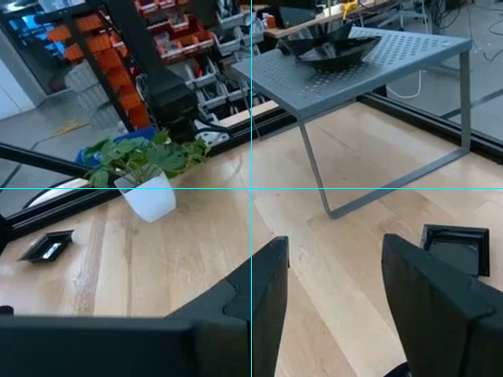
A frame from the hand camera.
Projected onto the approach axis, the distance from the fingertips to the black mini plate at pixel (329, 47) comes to 36.6 cm.
